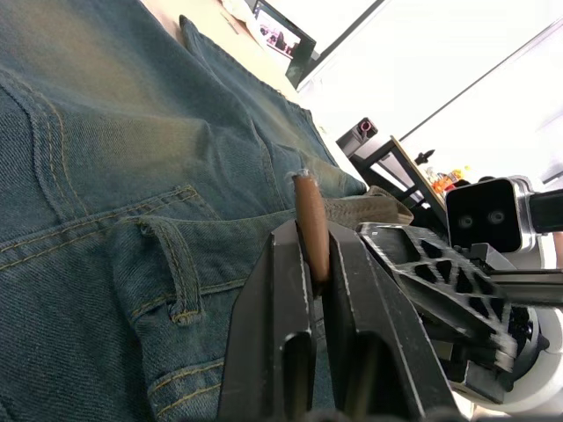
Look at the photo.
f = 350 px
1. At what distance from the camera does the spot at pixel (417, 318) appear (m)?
0.065 m.
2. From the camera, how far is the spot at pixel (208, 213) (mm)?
208 mm.
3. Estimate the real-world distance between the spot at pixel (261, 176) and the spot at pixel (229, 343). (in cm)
23.7 cm.
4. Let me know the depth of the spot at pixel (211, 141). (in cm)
26.7 cm.
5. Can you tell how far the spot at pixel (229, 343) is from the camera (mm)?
61 mm.
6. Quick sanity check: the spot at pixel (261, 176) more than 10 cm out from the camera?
Yes.
